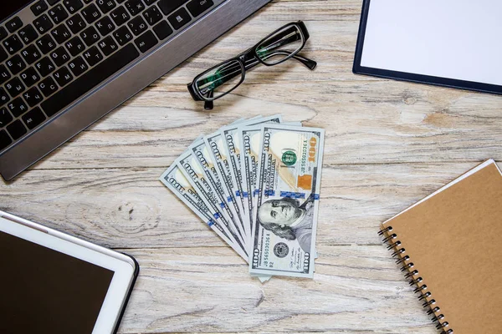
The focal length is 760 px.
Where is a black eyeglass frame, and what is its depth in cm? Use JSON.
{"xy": [253, 58], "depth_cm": 79.2}
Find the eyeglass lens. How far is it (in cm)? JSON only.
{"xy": [220, 79], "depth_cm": 79.0}
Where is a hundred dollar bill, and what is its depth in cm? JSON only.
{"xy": [287, 201], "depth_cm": 79.6}
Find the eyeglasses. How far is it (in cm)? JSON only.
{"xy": [250, 59], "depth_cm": 79.2}
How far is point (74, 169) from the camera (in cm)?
79.9
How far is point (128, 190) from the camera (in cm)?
80.0
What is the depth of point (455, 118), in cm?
79.4
